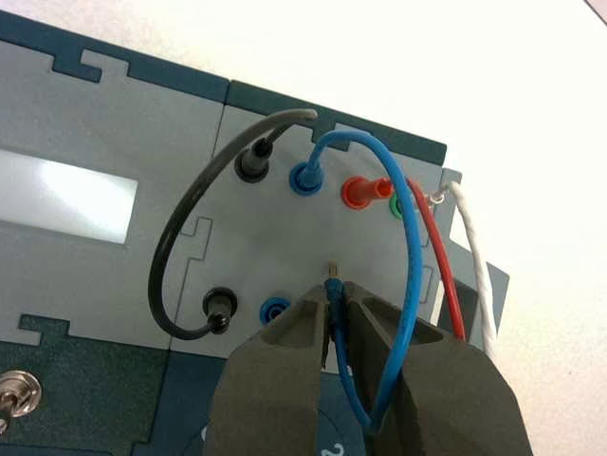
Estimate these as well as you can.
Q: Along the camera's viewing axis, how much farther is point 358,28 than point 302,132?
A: 9.2 cm
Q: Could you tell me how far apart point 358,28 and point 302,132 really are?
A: 13.4 cm
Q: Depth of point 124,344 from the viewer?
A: 15.5 cm
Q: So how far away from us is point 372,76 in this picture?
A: 26.3 cm
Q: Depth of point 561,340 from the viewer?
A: 30.5 cm
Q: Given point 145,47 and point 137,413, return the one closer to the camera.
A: Point 137,413
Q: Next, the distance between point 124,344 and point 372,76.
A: 21.3 cm
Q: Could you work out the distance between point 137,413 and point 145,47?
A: 19.4 cm
